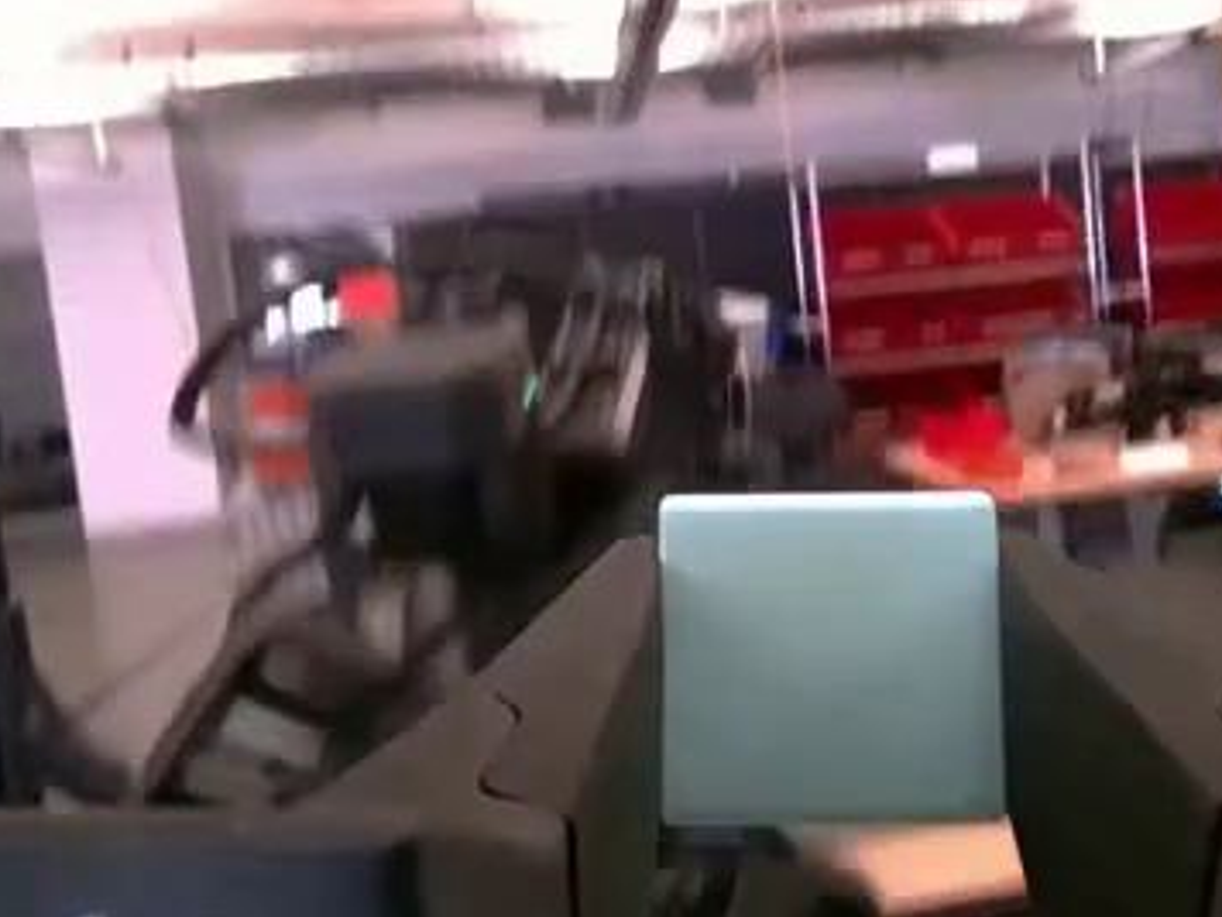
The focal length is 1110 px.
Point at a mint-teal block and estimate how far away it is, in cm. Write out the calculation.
Location: (822, 654)
Opposite edges: (827, 491), (835, 821)
Span in the image = sqrt((835 - 827)^2 + (821 - 491)^2) = 330 px
Actual span: about 2.9 cm
Distance from the camera = focal length * actual span / span in the image = 1110 * 2.9 / 330 = 9.8 cm
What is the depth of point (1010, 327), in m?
4.331
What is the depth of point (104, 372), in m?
4.447
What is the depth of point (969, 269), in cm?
434.8
